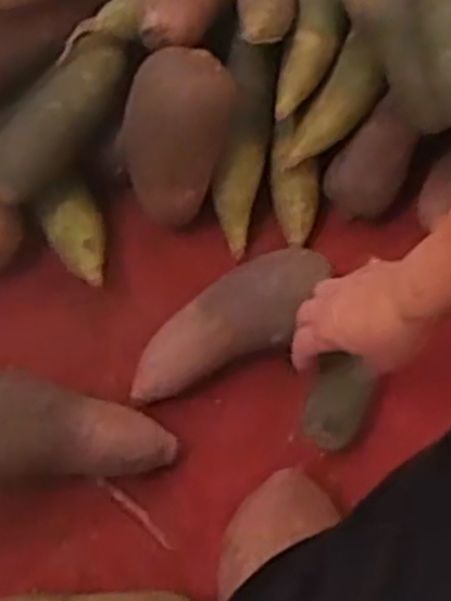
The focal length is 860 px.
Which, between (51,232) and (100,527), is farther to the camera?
(51,232)

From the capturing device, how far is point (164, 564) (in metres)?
0.668

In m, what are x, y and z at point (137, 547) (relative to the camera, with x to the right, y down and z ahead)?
(-0.065, 0.183, 0.673)

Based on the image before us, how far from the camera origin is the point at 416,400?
0.706m

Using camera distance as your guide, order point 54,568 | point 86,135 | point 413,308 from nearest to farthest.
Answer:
1. point 413,308
2. point 54,568
3. point 86,135

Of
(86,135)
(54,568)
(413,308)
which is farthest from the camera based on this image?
(86,135)

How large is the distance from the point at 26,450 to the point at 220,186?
0.905 feet

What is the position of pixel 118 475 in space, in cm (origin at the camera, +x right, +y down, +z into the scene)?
(-8.0, 13.2, 68.0)

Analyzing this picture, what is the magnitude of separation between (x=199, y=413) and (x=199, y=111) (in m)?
0.250

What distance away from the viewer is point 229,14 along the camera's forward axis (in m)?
0.765

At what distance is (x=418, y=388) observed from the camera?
703 mm

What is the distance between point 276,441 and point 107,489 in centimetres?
13.8

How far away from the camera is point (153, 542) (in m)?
0.673

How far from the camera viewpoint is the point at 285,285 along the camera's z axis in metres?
0.708

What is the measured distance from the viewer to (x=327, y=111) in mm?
753

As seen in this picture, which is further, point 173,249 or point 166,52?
point 173,249

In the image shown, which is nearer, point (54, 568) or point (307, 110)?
point (54, 568)

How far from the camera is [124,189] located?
2.664 ft

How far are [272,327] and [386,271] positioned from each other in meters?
0.152

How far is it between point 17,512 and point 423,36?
0.509 m

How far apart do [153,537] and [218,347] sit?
152 millimetres

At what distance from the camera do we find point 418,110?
73.0 cm

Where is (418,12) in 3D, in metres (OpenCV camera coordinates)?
(0.164, -0.245, 0.704)
